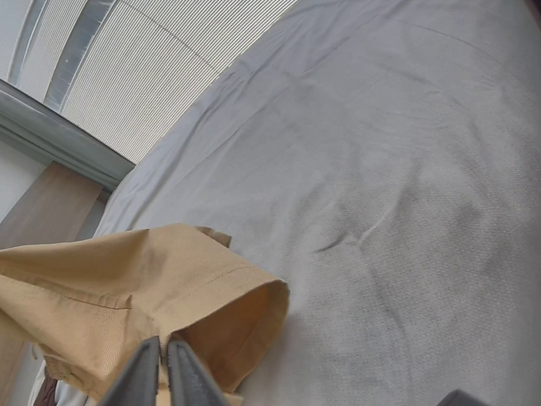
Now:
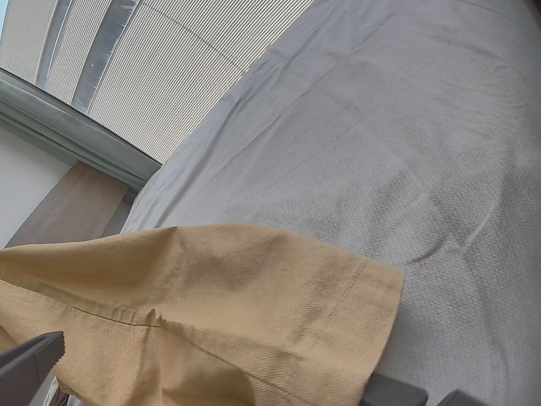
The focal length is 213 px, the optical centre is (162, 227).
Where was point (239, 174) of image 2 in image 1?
[202, 179]
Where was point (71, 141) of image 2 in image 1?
[46, 141]
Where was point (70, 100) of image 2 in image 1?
[43, 96]
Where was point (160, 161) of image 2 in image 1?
[133, 161]
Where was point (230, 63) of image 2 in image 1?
[205, 63]
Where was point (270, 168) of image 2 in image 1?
[226, 176]
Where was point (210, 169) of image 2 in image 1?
[179, 173]
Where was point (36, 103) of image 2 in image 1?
[12, 102]
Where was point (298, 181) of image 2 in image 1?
[245, 188]
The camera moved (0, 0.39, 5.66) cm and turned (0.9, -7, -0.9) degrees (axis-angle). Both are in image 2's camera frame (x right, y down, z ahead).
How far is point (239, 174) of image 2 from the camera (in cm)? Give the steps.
Match in image 1: (202, 179)
Lens distortion: small
With the camera's turn undone = (202, 179) rotated by (-0.9, 7, 0.9) degrees = (230, 182)
Parallax in x = 230 - 239 = -9 px, too small to triangulate
Depth ~ 32.9 cm
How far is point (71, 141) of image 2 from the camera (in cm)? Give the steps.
Match in image 1: (46, 141)
Lens distortion: too large to triangulate
Depth ~ 121.1 cm
